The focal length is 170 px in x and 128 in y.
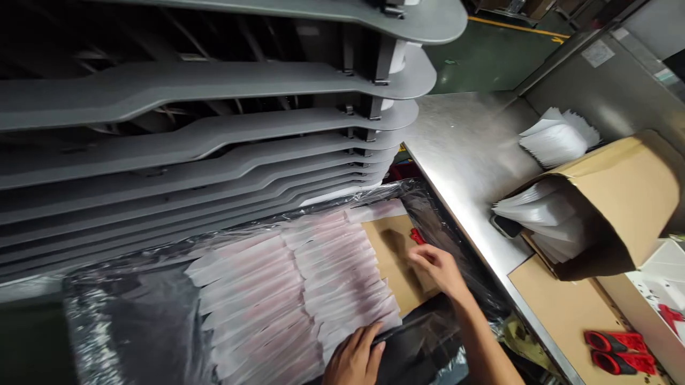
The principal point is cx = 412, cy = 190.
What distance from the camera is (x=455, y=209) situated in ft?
1.227

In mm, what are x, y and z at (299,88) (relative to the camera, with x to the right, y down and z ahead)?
(-79, -95, 122)

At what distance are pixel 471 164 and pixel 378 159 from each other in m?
0.256

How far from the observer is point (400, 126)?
0.182m

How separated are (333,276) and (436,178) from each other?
44.3 centimetres

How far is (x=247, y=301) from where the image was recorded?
0.417 m

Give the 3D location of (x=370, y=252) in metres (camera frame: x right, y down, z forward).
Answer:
(-0.130, 0.249, 0.538)

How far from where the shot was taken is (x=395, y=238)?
1.972 ft

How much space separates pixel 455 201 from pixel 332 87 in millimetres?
323

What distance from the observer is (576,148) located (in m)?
0.452

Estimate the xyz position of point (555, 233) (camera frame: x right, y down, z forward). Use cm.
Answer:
(26.6, 10.4, 32.4)

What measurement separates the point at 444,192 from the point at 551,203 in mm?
198

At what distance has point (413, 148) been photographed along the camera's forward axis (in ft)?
1.313

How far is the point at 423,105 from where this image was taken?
1.519ft

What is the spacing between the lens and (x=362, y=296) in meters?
0.470

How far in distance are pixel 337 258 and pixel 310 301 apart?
0.453 ft

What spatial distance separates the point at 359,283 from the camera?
48.5 cm
